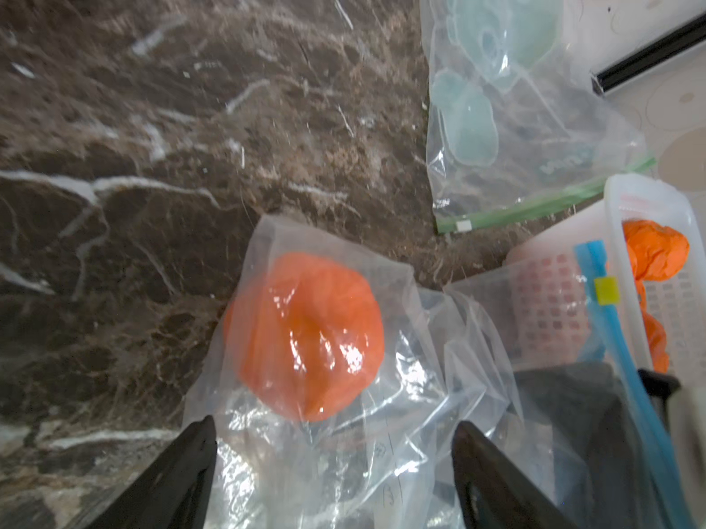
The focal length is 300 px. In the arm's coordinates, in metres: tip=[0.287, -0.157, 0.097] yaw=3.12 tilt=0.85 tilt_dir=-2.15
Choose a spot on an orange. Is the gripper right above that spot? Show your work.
Orange: at (302, 319)
Where the gripper would land: (249, 395)
Gap right in the image ≈ 0.004 m
Gap up in the image ≈ 0.036 m
Image right, in the arm's axes = (cos(yaw), sin(yaw)) = (cos(3.12), sin(3.12)) = (-1.000, 0.022)
Image up, in the arm's axes = (-sin(yaw), cos(yaw)) = (-0.022, -1.000)
Move = gap right × image right + gap up × image up = 0.004 × (-1.000, 0.022) + 0.036 × (-0.022, -1.000) = (-0.005, -0.036) m
New position = tip + move = (0.287, -0.157) + (-0.005, -0.036) = (0.282, -0.193) m
Length of the move = √((-0.005)² + (-0.036)²) = 0.036 m
Lined up (within 0.02 m)? 0.036 ≥ 0.02, so no
